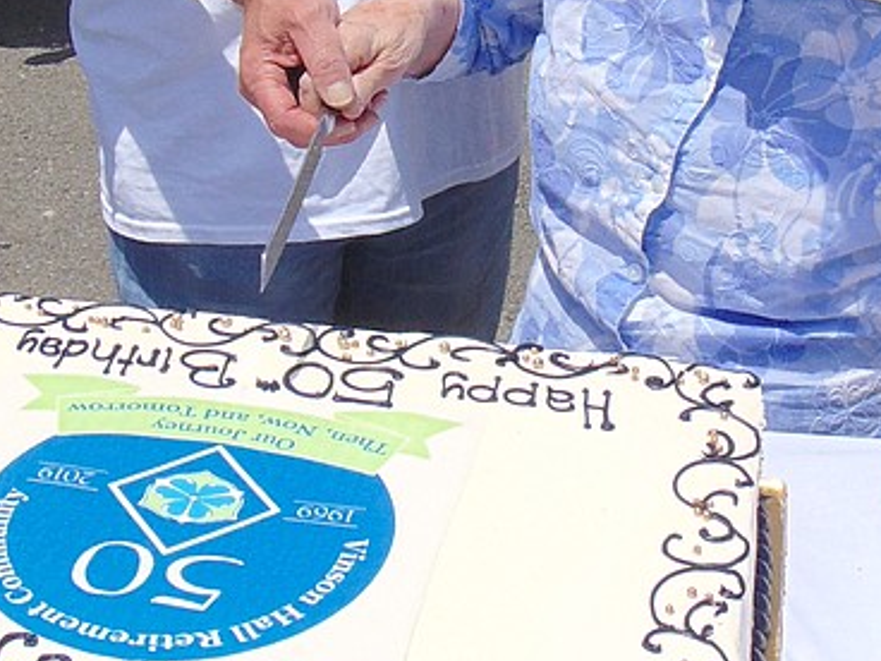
The cake knife seen at (295, 197) to the elderly woman seen at (803, 32), how far?
1: 0.21 m
2: 0.12 m
3: 0.07 m
4: 0.35 m
4: 0.35 m
What is the distance between the camera and the elderly woman seen at (803, 32)?
1: 3.33 m
2: 5.87 m
3: 1.89 m
3: 1.89 m
Report the depth value at the cake knife.
1: 1.80 m
2: 1.07 m
3: 3.02 m
4: 5.09 m
1: 1.80 m
